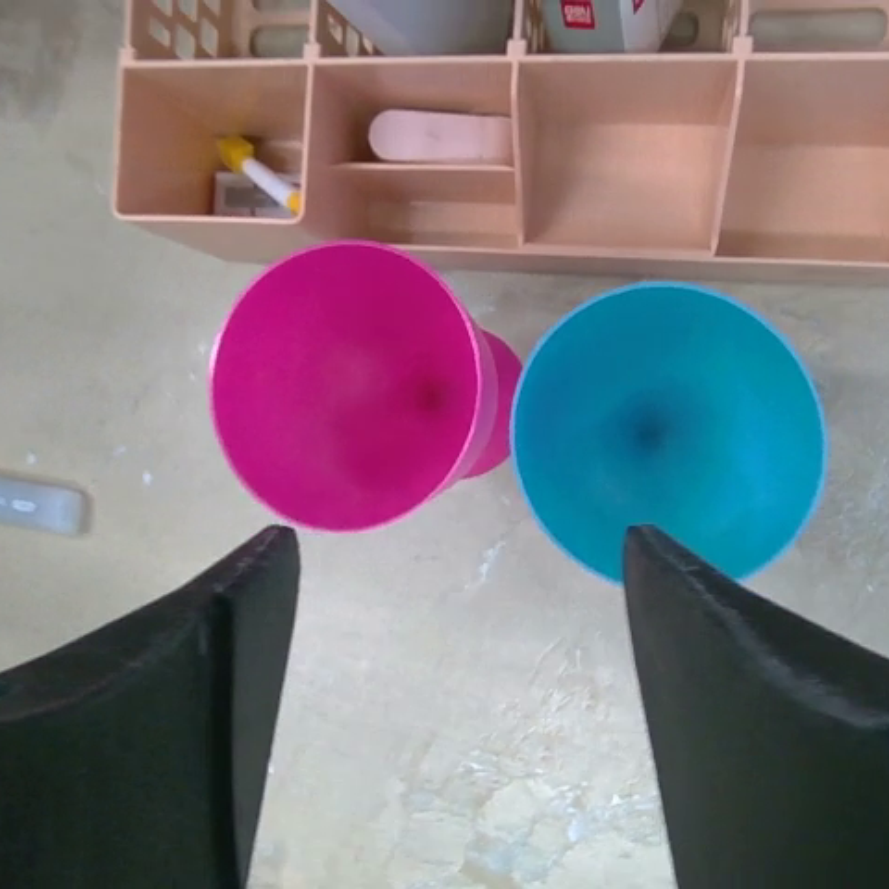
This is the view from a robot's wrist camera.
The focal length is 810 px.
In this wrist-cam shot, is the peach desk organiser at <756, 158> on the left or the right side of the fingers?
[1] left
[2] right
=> 2
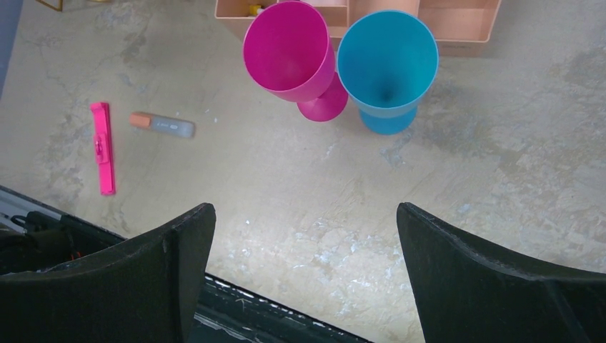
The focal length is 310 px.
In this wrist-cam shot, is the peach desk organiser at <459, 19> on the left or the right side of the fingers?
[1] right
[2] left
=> 1
